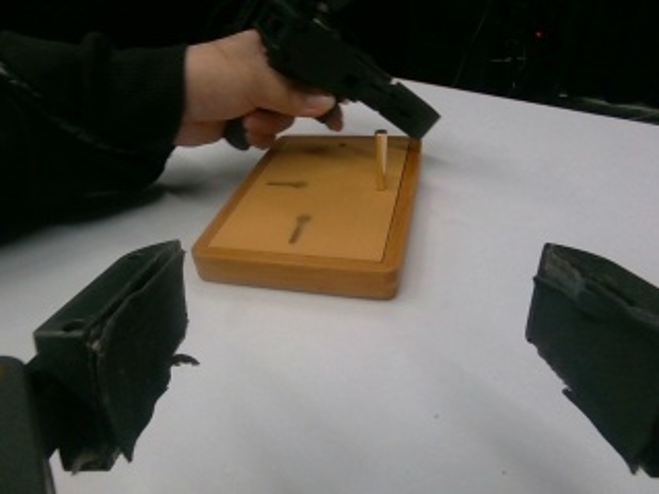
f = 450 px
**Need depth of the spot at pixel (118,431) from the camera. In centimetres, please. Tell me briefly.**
6.7 cm or so.

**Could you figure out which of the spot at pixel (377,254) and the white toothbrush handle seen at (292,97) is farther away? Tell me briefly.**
No white toothbrush handle in view, so I can't say.

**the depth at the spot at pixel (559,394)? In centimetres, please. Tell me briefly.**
Roughly 19.2 cm from the viewpoint.

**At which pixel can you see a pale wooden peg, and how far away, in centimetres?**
(379,159), 30.6 cm

